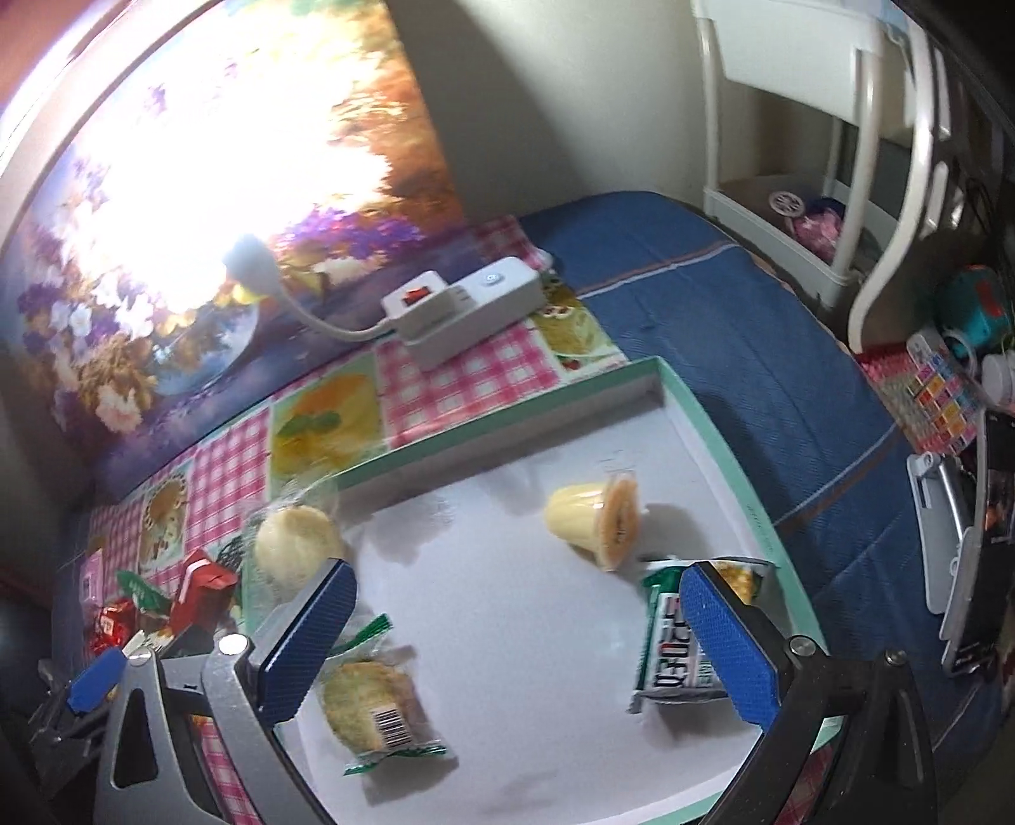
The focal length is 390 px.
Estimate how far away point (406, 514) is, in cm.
23.1
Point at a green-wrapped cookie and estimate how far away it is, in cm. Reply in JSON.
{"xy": [375, 699], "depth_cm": 15.7}
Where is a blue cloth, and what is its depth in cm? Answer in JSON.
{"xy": [730, 318], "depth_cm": 25.7}
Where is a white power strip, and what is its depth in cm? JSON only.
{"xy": [470, 305], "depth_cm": 27.6}
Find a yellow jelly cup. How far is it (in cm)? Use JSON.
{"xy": [597, 518], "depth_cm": 16.6}
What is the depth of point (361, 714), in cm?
15.3
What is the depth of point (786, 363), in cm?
22.7
